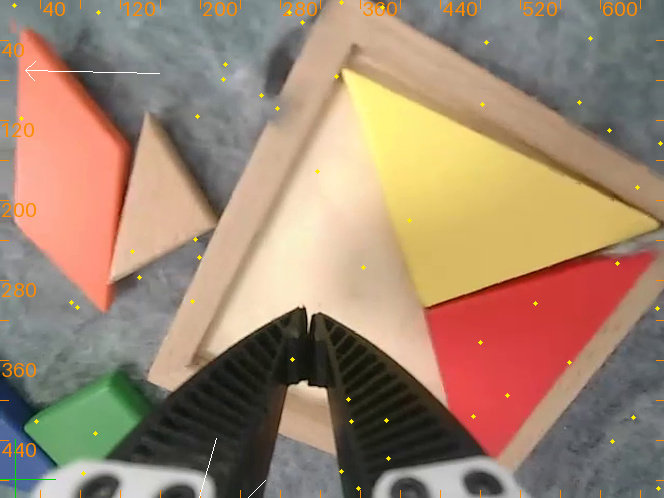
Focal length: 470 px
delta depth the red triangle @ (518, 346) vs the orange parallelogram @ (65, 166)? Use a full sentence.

Subtracting the depth of the orange parallelogram @ (65, 166) from that of the red triangle @ (518, 346) gives 2.1 cm.

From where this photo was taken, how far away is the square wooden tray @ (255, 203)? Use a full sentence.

From where the picture was taken, the square wooden tray @ (255, 203) is about 13.5 cm away.

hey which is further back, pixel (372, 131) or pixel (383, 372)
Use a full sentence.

Between pixel (383, 372) and pixel (372, 131), the one that lies farther from the camera is pixel (372, 131).

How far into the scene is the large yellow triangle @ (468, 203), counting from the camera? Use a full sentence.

The distance between the lens and the large yellow triangle @ (468, 203) is 13.2 cm.

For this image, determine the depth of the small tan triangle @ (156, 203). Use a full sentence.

Along the camera's viewing axis, the small tan triangle @ (156, 203) is 13.1 cm out.

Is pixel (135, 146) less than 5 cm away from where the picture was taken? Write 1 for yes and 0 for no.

0

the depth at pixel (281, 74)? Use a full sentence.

Relative to the camera, pixel (281, 74) sits at a depth of 12.7 cm.

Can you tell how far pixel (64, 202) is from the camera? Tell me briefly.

The distance from the camera to pixel (64, 202) is 12.9 cm.

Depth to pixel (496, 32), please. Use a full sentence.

By my estimate, pixel (496, 32) is 12.3 cm from the camera.

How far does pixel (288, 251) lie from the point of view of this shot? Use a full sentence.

The distance from the camera to pixel (288, 251) comes out to 14.3 cm.

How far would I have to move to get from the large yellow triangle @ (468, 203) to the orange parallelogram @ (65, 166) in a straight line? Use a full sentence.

The orange parallelogram @ (65, 166) lies at a distance from the large yellow triangle @ (468, 203) of about 11.0 cm.

